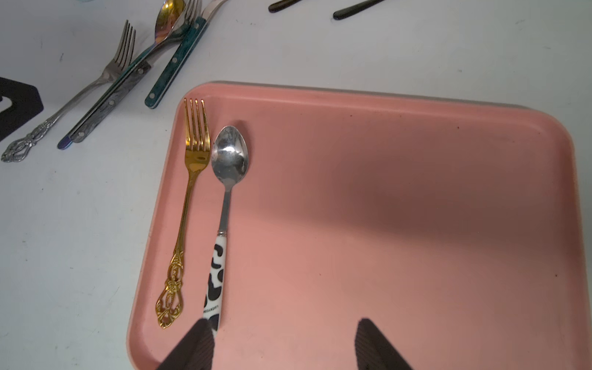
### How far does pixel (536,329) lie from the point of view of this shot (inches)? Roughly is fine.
9 in

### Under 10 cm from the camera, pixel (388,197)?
no

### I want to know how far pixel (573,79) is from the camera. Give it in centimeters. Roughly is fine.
27 cm

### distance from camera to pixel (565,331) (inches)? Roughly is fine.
9 in

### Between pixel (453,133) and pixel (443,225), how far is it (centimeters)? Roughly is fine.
9 cm

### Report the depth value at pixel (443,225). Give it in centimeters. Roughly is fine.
24 cm

